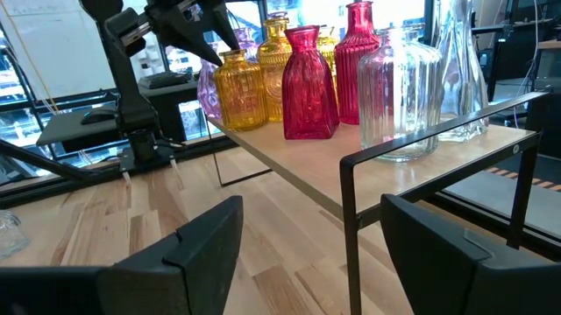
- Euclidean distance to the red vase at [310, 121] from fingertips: 19 centimetres
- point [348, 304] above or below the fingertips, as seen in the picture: below
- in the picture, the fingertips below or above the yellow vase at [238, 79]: below
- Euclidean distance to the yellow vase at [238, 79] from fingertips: 27 centimetres
